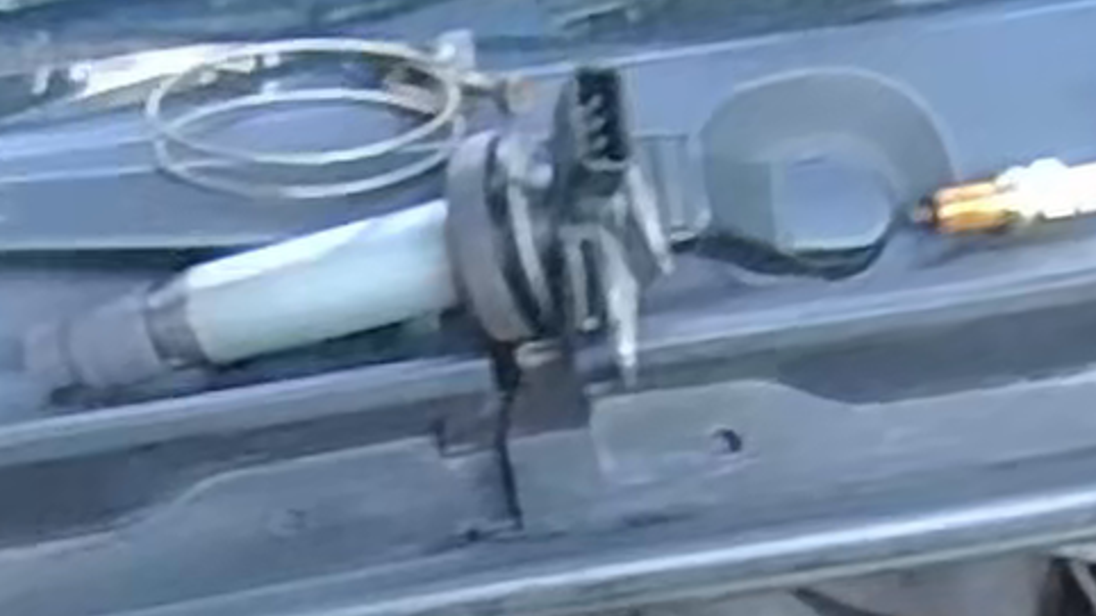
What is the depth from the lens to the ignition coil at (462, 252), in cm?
39.5
